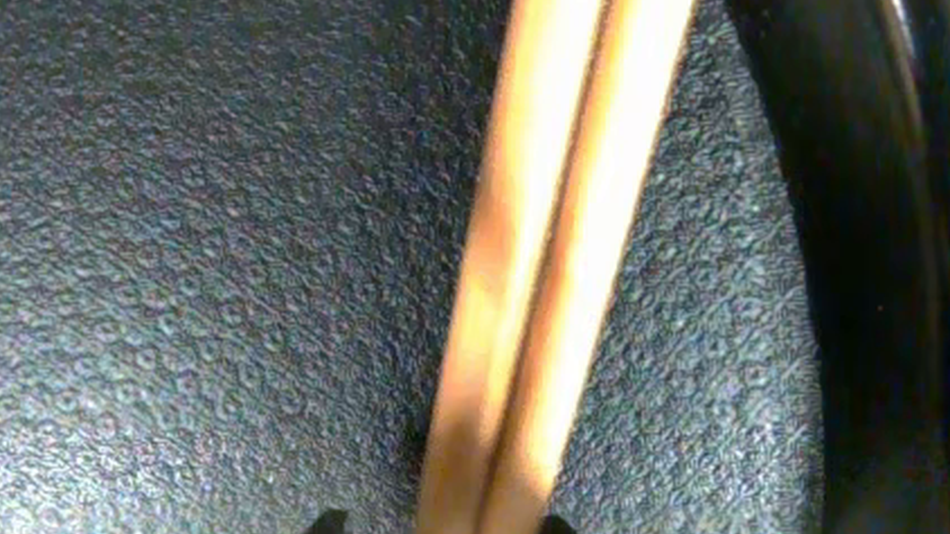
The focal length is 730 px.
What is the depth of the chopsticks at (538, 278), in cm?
7.7
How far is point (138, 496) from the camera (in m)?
0.11
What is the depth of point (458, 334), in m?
0.08
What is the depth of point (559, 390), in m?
0.08
